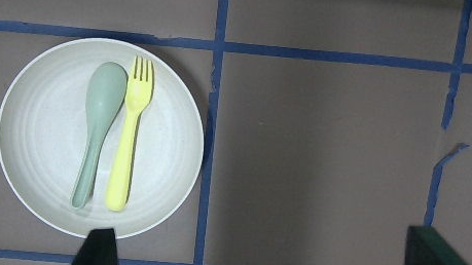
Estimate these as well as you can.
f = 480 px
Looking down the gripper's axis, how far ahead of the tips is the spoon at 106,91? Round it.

approximately 13 inches

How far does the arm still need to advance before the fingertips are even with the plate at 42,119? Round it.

approximately 13 inches

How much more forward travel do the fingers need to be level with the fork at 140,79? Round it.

approximately 12 inches

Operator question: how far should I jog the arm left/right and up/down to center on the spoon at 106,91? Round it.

left: 5 inches / up: 0 inches

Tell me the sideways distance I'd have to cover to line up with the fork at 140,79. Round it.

left: 4 inches

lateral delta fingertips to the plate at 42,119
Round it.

left: 8 inches

